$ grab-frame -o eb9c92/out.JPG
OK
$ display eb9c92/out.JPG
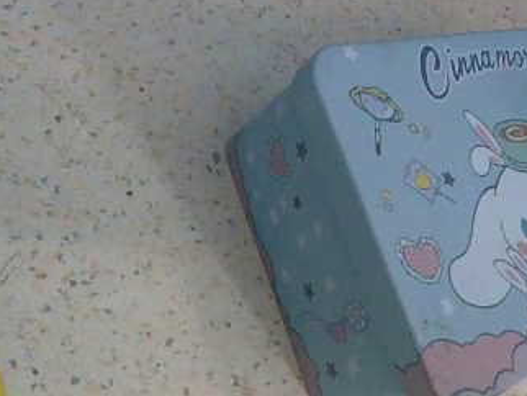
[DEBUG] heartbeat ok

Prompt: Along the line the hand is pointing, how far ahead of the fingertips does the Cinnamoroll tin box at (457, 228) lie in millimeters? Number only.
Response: 120

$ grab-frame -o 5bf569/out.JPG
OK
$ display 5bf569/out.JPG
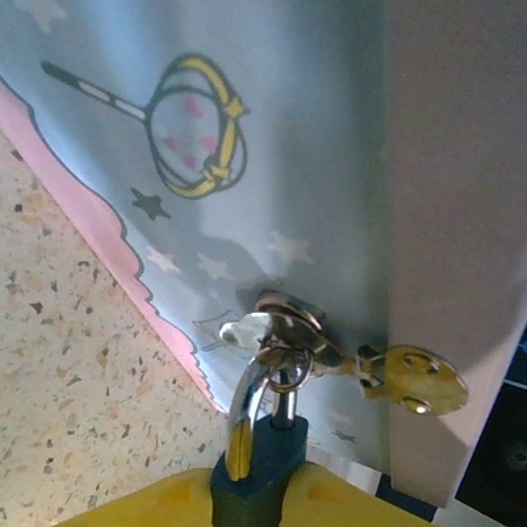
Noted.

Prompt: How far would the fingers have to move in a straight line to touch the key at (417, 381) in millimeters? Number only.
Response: 37

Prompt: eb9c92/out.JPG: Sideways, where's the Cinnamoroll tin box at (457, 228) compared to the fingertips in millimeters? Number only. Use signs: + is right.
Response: +48

